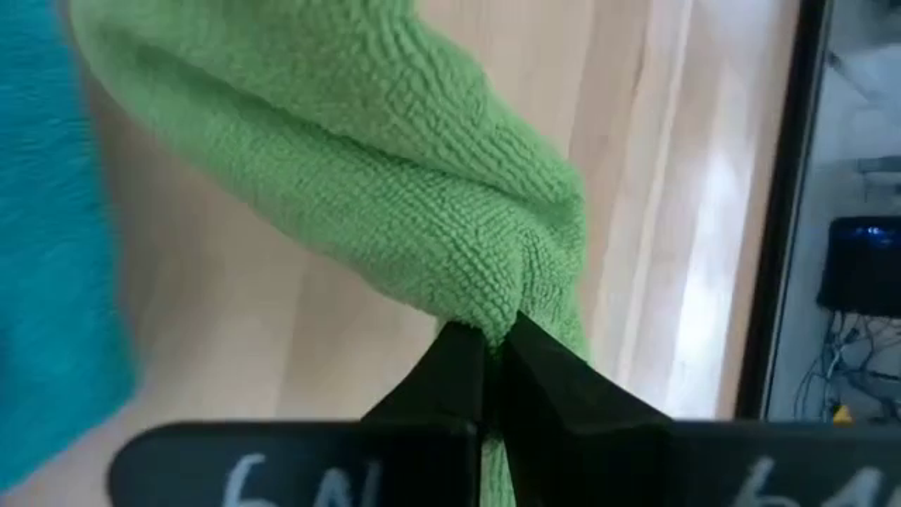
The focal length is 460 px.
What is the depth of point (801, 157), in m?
0.401
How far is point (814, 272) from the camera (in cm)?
211.8
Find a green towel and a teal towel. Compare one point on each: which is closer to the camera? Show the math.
Green towel: at (339, 114), depth ≈ 9.9 cm
Teal towel: at (66, 382), depth ≈ 13.4 cm
Depths: 9.9 < 13.4
Closer: green towel
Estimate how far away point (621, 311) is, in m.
0.304
